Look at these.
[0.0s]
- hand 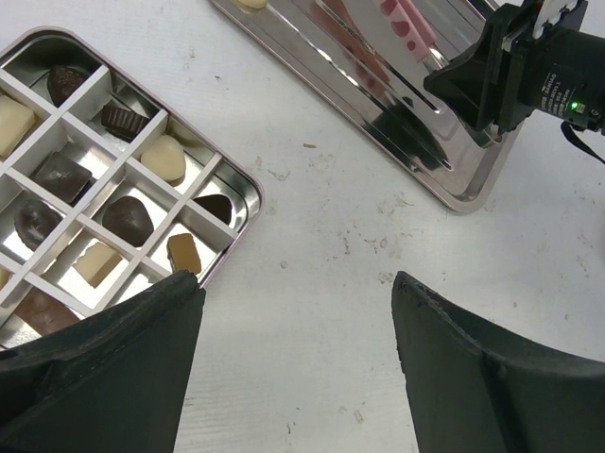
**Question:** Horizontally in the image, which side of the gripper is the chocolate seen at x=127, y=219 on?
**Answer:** left

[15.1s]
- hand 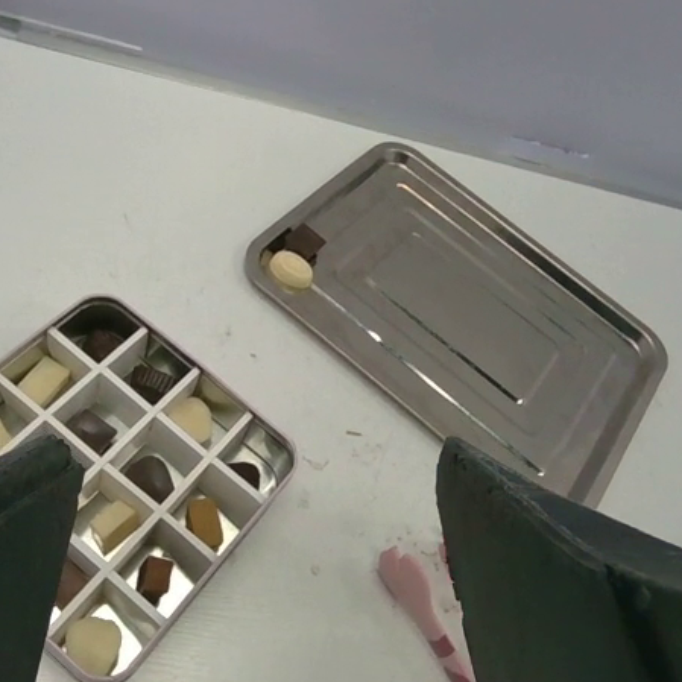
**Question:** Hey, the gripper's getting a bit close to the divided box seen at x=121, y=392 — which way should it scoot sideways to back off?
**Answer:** right

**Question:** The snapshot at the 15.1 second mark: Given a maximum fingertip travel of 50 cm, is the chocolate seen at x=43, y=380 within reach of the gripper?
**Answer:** yes

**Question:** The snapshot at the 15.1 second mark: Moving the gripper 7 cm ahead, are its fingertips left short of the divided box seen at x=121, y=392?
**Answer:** yes

